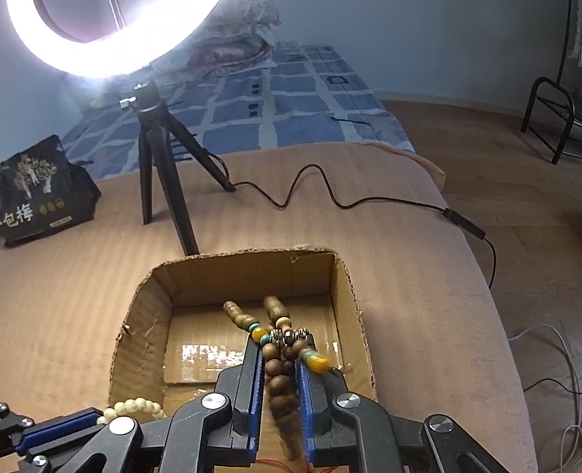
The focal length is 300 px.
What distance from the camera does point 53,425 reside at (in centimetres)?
9.5

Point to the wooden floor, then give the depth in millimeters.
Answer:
(531, 214), 819 millimeters

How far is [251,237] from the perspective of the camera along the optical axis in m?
0.34

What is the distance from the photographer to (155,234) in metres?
0.36

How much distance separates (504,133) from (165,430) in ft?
5.75

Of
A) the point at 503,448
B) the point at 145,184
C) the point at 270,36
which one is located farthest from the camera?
the point at 270,36

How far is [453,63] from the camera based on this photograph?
126.5cm

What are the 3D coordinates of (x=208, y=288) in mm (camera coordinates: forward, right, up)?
(261, -75, -46)

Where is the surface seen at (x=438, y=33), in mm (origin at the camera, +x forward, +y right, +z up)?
(1156, 760, 1066)

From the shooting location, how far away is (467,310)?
0.863 ft

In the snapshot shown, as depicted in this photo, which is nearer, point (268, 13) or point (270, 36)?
point (268, 13)

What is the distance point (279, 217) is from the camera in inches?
14.32

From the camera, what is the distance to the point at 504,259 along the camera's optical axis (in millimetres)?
704

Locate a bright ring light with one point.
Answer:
(125, 4)

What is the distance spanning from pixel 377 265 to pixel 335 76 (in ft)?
2.41

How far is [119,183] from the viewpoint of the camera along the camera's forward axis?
0.46m

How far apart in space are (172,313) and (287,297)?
11.3cm

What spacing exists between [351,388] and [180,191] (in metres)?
0.25

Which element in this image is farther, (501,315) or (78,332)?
(501,315)

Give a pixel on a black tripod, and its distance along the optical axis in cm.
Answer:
[162,175], 28.9 cm
